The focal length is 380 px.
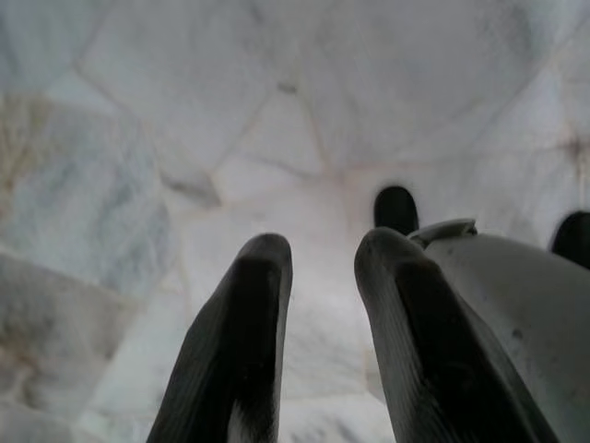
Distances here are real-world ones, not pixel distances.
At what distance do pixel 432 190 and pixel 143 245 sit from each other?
51.8 centimetres

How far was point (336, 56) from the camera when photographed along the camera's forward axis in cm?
59.9

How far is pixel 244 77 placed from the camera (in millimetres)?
622

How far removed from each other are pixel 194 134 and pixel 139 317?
362 mm

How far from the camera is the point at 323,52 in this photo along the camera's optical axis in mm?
600

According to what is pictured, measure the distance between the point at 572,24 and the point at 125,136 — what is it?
29.01 inches

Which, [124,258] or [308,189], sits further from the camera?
[124,258]

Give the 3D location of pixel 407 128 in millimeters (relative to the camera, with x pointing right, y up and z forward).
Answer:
(177, 147, 602)

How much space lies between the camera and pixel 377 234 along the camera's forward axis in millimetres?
96

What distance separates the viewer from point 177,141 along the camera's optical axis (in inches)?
25.78

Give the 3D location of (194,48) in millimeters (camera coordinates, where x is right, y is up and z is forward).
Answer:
(-170, 286, 624)

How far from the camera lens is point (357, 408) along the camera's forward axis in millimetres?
683

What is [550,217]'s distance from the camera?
59.4 centimetres

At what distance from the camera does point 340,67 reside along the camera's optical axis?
0.601 meters

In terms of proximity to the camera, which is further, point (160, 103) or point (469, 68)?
point (160, 103)

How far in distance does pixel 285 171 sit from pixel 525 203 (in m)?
0.391

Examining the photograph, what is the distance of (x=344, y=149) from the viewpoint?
2.034 feet

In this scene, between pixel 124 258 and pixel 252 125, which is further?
pixel 124 258

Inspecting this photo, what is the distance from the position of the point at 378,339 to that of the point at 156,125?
656 millimetres

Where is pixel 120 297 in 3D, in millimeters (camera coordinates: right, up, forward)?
(-337, -147, 715)

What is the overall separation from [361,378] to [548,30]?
2.089 ft
